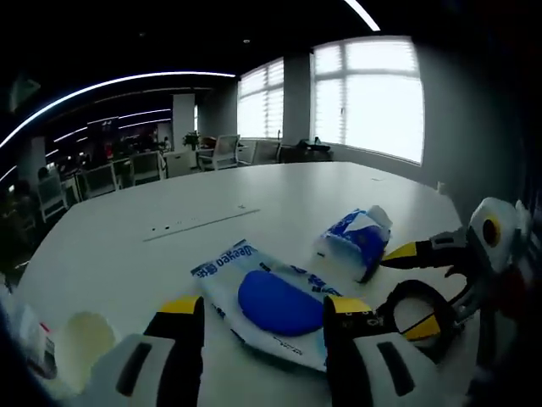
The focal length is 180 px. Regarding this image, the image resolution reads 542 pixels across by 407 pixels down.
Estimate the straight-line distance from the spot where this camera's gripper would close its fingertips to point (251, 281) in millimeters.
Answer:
90

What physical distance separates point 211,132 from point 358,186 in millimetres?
5130

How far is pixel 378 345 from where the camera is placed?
50 millimetres

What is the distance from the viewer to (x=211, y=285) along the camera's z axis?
197 millimetres

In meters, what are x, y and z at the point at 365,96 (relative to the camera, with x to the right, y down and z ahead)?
(1.237, -1.513, 1.656)

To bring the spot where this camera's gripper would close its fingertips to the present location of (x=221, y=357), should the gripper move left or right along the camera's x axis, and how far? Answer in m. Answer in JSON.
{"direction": "left", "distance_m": 0.044}

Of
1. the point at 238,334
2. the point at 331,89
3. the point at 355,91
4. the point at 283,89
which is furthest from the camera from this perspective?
the point at 283,89

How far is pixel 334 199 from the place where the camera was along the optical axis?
56.1cm

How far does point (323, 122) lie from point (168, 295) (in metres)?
2.724

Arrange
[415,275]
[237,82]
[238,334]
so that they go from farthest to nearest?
[237,82]
[415,275]
[238,334]

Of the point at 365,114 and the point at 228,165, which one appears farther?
the point at 228,165

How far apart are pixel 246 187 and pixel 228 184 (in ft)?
0.298

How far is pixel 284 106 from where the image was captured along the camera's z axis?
2660mm

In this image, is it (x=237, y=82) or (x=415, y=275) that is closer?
(x=415, y=275)

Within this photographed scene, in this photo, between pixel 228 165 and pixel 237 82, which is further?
pixel 237 82

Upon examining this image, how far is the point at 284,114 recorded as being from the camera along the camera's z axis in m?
2.715

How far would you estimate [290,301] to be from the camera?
0.183 m

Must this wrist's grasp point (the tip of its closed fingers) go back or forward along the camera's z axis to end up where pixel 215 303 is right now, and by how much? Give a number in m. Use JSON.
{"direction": "forward", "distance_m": 0.046}

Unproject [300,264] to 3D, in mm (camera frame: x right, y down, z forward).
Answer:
(50, 78, 271)

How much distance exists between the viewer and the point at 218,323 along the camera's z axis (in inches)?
6.59

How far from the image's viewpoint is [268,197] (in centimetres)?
55.5

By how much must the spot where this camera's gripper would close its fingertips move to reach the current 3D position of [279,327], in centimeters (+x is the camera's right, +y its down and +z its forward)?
(1.3, 5.9, 2.5)

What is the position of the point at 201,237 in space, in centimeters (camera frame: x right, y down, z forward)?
(-12.9, 4.4, 33.0)

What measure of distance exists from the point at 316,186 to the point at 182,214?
0.515 m

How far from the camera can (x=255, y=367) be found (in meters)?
0.124

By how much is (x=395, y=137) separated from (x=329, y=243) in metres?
2.099

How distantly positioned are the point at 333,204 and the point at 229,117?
174.43 inches
